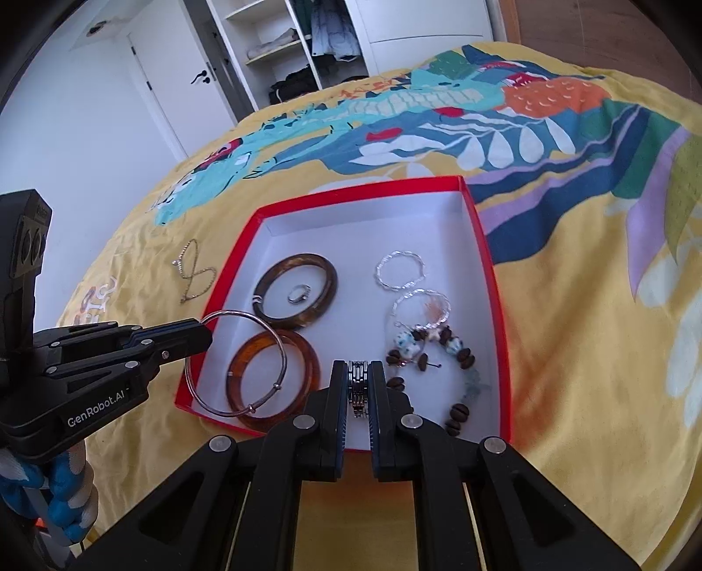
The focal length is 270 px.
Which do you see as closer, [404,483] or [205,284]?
[404,483]

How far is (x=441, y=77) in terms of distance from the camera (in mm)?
618

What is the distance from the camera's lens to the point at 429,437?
7.0 cm

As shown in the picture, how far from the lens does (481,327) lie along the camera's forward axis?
0.152 metres

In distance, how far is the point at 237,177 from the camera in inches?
17.95

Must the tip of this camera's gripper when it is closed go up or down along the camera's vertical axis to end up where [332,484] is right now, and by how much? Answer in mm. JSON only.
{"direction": "down", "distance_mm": 63}

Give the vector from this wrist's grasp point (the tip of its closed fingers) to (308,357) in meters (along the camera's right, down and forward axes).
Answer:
(-0.034, 0.002, 0.046)

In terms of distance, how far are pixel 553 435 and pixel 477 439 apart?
0.140 feet

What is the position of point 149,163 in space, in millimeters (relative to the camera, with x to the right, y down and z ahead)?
(-1736, -1140, 1547)

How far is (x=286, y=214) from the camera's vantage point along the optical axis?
0.840 feet

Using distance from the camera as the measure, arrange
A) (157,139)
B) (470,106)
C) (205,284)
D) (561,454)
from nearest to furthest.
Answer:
(561,454) → (205,284) → (470,106) → (157,139)

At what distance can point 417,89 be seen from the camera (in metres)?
0.563

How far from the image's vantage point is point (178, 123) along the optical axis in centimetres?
153.2

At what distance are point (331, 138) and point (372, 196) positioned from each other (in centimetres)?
28.7

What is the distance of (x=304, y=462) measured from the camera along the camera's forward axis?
0.213 feet

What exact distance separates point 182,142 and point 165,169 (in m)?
0.288

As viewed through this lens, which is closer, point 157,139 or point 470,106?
point 470,106

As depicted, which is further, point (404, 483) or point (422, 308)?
point (422, 308)

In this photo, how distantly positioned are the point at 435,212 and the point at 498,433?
189 mm

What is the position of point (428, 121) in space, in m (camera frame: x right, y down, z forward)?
(0.117, -0.291, 0.363)

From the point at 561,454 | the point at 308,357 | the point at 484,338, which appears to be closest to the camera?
the point at 561,454

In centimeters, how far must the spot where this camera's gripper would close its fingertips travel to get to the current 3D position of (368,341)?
5.1

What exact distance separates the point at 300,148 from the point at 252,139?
328 millimetres

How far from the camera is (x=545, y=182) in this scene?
0.663 feet

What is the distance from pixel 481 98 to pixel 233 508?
0.668 meters

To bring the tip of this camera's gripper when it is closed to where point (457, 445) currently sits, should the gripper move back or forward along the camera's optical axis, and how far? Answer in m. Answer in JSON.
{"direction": "back", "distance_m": 0.060}

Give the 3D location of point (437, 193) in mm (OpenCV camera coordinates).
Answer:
(69, -93, 215)
